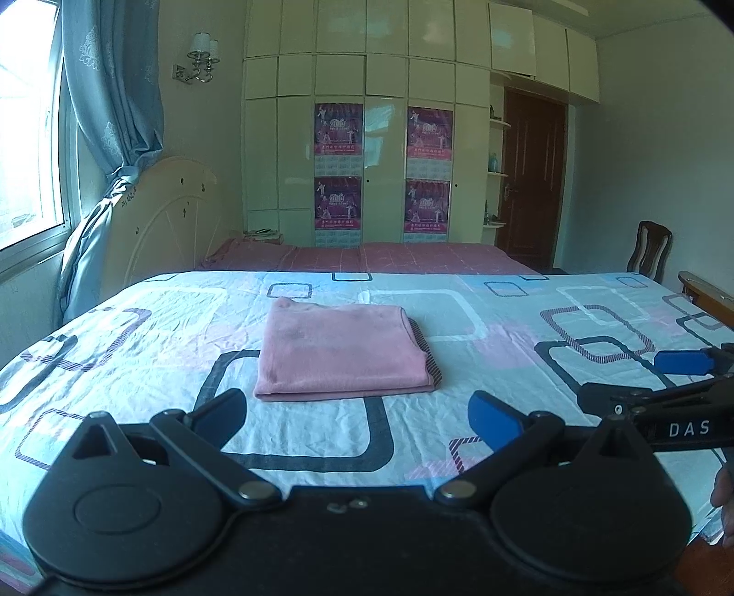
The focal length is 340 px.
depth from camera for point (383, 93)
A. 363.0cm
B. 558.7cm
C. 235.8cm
C.
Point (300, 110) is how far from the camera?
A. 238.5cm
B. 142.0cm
A.
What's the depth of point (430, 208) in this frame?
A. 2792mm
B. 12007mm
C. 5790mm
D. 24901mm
A.
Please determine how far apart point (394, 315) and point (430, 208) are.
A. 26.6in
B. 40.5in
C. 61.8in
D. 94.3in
D.
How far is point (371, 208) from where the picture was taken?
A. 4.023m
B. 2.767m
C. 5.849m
B.
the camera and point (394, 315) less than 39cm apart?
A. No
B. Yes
A.
